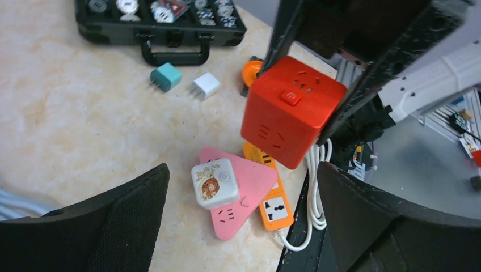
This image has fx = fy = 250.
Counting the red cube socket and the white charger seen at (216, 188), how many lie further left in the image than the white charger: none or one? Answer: None.
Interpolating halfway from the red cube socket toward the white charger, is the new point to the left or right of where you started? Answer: Left.
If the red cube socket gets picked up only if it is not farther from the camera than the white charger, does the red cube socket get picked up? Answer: Yes.
